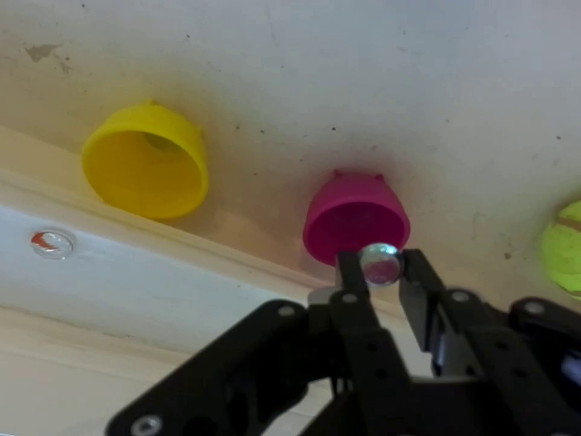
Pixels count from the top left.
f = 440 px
**I want to know how far the spot at 79,67 is from the camera. Measure in mm.**
214 millimetres.

**Check whether the distance from the camera to the spot at 199,87 exceeds 100 millimetres.**
Yes.

**Estimate the camera's range to the spot at 175,392. Measure in mm.**
91 millimetres.

**If you stretched a string from the spot at 79,67 straight to the spot at 311,142, how long would it be, in mm?**
119 millimetres.

